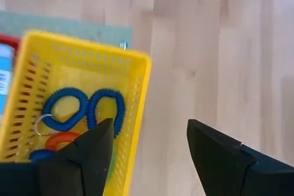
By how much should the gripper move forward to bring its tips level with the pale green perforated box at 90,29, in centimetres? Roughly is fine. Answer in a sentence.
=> The fingertips would come level with the pale green perforated box at 90,29 after a forward move of 28 cm.
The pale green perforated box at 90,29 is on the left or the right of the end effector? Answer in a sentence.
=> The lateral correction needed for the pale green perforated box at 90,29 is to the left.
